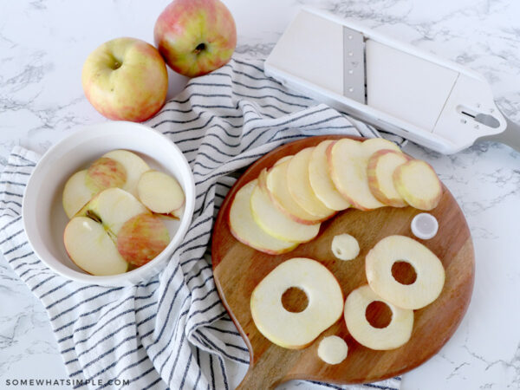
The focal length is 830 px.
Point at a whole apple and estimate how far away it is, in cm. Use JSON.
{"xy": [126, 80], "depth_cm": 74.0}
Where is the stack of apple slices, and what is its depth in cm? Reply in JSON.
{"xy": [327, 191], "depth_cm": 71.5}
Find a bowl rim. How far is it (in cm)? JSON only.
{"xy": [136, 271], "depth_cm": 67.0}
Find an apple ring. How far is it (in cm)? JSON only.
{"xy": [305, 319], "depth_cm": 68.8}
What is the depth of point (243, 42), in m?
0.857
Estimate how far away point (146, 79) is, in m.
0.749
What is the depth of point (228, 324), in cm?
72.6
